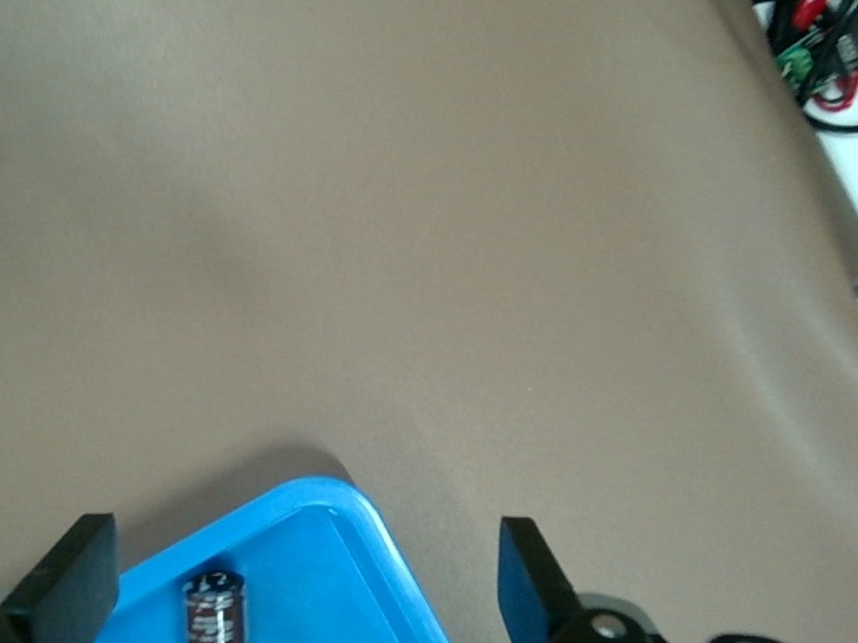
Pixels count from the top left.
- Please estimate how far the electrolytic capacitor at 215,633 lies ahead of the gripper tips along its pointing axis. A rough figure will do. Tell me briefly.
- The approach-axis offset between the TCP and the electrolytic capacitor at 215,633 is 5 in.
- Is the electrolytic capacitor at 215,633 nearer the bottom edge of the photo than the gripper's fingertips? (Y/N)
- Y.
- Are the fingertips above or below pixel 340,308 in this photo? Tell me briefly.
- In the photo, the fingertips are below pixel 340,308.
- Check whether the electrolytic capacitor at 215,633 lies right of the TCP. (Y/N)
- N
